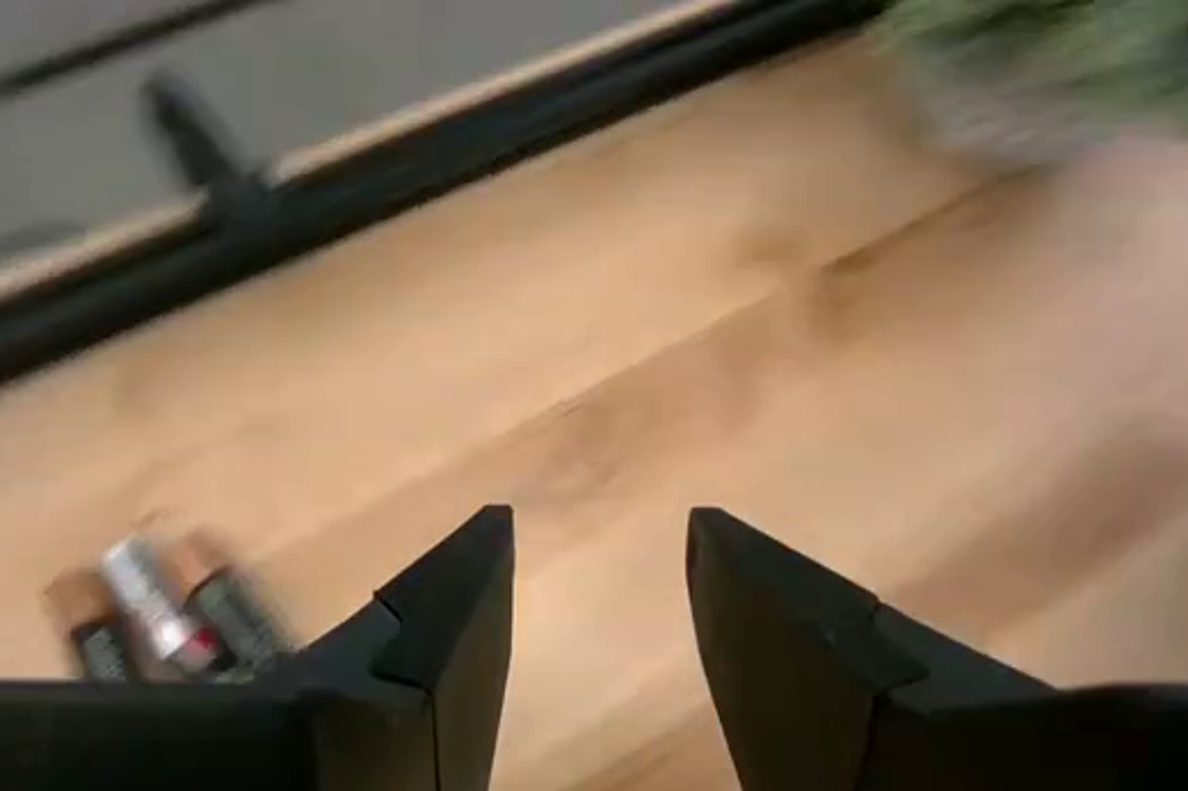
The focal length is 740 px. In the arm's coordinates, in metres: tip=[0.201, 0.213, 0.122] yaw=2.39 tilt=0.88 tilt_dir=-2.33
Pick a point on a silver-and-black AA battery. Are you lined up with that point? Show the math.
Silver-and-black AA battery: at (186, 643)
Going straight down, the gripper lands at: (567, 694)
Gap right in the image ≈ -0.102 m
Gap up in the image ≈ 0.009 m
Image right, in the arm's axes = (cos(yaw), sin(yaw)) = (cos(2.39), sin(2.39)) = (-0.731, 0.683)
Image up, in the arm's axes = (-sin(yaw), cos(yaw)) = (-0.683, -0.731)
Move = gap right * image right + gap up * image up = -0.102 * (-0.731, 0.683) + 0.009 * (-0.683, -0.731) = (0.068, -0.076) m
Goal = tip + move = (0.201, 0.213) + (0.068, -0.076) = (0.269, 0.137) m
Distance to move = sqrt(0.068^2 + (-0.076)^2) = 0.102 m
Lined up (within 0.02 m)? 0.102 >= 0.02, so no
